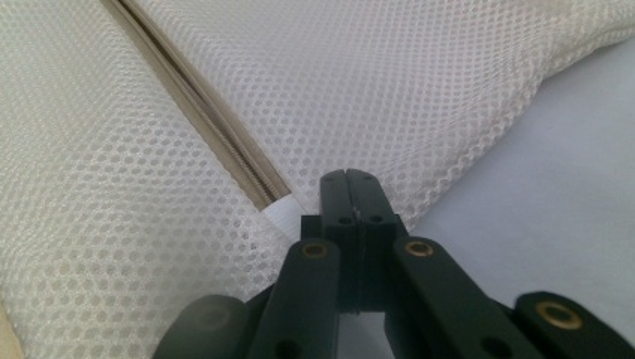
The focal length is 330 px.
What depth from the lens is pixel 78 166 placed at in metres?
0.102

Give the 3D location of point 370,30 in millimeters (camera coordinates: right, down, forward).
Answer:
(27, -76, 166)

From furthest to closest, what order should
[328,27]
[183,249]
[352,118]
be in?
[328,27]
[352,118]
[183,249]

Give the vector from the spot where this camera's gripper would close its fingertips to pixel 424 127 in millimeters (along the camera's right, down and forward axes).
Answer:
(31, -25, 8)

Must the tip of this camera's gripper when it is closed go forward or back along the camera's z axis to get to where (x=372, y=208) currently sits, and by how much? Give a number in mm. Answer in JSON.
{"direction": "back", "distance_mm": 33}

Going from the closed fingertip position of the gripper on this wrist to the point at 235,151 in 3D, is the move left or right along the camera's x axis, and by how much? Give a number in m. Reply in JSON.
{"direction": "left", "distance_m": 0.037}

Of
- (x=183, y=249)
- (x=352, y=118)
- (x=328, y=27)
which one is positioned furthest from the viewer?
(x=328, y=27)

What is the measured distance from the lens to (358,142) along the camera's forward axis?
4.50 inches

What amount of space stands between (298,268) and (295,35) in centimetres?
13.6

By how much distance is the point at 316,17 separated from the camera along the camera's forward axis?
0.575ft

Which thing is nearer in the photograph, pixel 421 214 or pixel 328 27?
pixel 421 214

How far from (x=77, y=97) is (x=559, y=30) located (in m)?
0.212

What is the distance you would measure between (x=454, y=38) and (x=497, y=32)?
0.80 inches

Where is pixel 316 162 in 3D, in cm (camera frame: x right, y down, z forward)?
(0.0, -0.6, 10.7)

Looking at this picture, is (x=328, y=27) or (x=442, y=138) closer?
(x=442, y=138)

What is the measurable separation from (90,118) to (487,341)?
0.142 meters

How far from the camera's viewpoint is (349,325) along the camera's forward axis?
0.093m

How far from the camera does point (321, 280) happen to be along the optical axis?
0.193 feet

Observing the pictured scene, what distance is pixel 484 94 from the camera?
0.418 ft

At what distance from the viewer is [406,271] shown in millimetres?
61

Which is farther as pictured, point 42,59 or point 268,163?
point 42,59

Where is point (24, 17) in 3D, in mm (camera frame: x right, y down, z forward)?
(-166, -92, 185)

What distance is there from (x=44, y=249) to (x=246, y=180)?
0.057m

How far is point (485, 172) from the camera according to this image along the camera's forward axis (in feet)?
0.441

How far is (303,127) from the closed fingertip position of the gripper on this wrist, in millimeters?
29

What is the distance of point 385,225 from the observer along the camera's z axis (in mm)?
74

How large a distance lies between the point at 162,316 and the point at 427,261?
0.208ft
